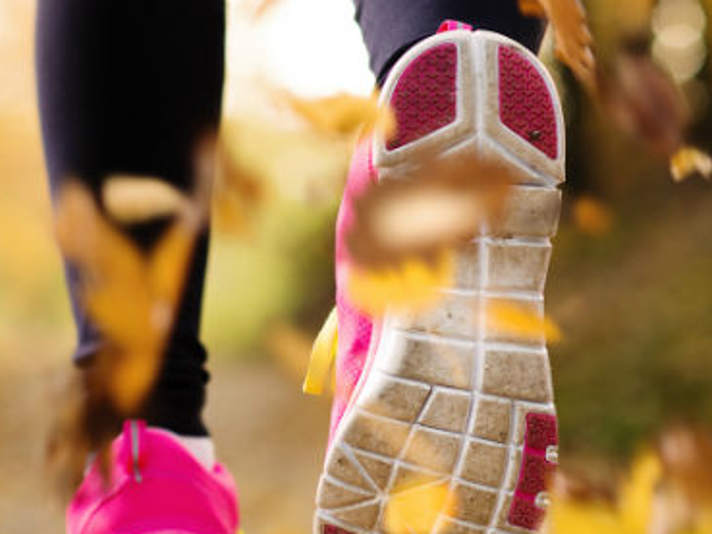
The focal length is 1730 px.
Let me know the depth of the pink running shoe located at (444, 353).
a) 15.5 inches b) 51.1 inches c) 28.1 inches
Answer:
c) 28.1 inches
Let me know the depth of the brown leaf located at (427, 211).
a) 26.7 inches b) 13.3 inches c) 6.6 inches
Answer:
a) 26.7 inches
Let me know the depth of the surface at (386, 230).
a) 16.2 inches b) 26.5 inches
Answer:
b) 26.5 inches
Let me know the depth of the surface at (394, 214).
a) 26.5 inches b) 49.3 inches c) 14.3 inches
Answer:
a) 26.5 inches
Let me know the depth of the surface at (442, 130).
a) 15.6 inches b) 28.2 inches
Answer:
b) 28.2 inches
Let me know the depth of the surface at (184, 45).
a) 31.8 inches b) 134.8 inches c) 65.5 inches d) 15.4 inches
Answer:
a) 31.8 inches
